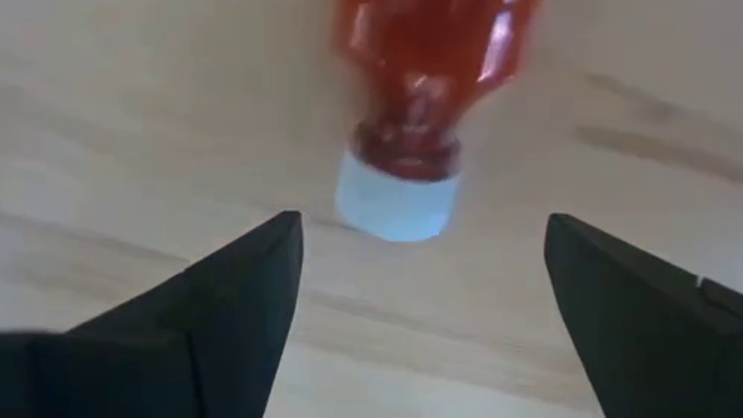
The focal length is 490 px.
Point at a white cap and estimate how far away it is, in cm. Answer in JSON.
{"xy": [397, 209], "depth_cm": 11.1}
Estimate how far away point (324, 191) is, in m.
0.13
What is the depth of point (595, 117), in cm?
12.9
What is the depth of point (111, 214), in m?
0.13
